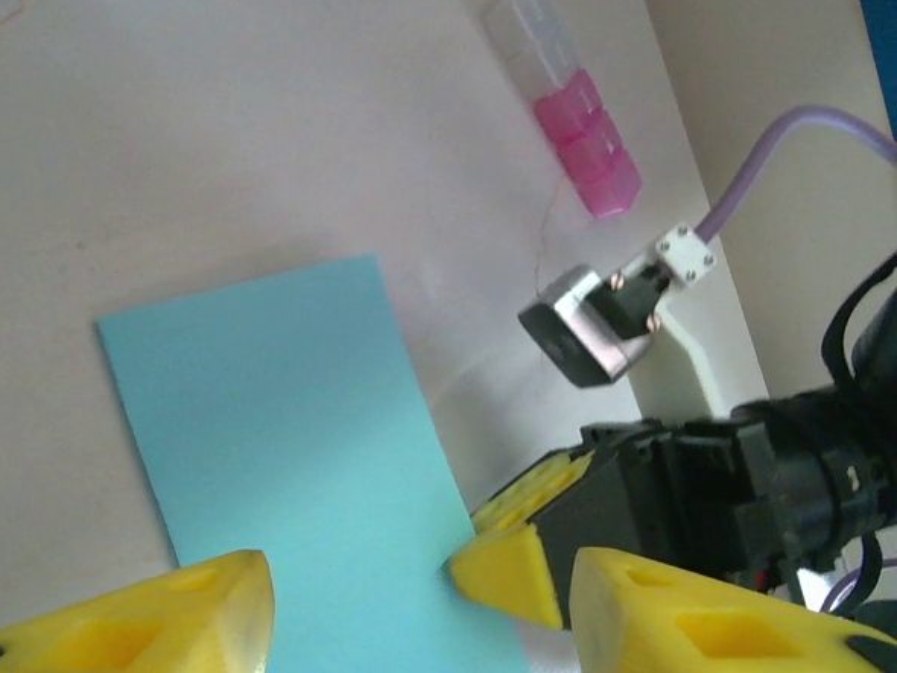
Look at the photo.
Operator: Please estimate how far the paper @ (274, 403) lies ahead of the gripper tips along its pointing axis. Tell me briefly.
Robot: Estimated 0.109 m.
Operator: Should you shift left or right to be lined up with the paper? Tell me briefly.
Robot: Going by the photo, left.
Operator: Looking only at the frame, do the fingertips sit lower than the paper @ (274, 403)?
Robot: Yes.
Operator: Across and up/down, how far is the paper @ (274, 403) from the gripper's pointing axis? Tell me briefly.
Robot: It's 0.050 m to the left and 0.032 m down.
